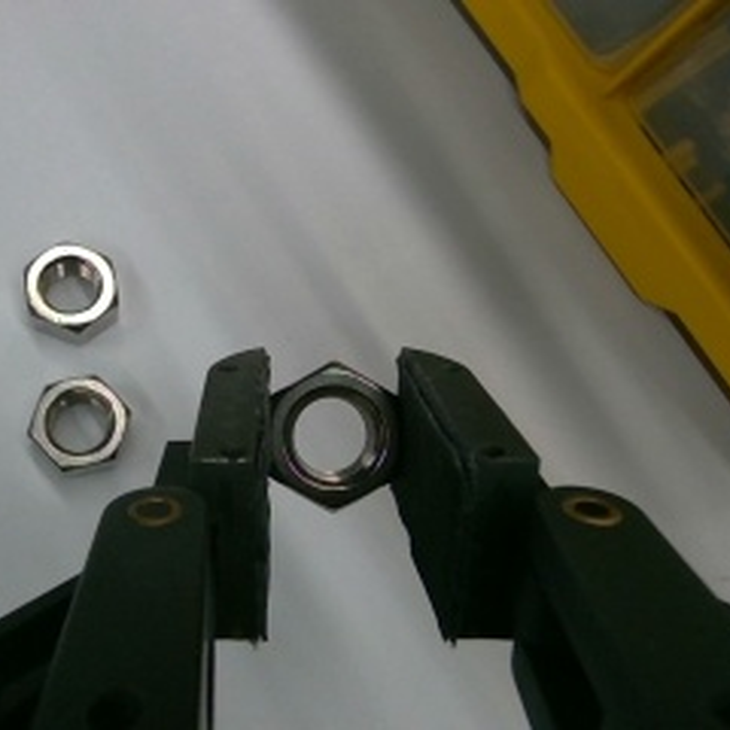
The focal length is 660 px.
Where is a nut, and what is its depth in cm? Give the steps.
Location: (68, 260)
Edge pixels: (71, 244), (71, 339)
Size in the image = 339 - 244 = 95 px
Actual size ≈ 2.3 cm
Depth = focal length * actual size / size in the image = 660 * 2.3 / 95 = 16.0 cm
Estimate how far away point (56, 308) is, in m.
0.164
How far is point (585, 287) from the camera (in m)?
0.204
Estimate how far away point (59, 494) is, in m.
0.154
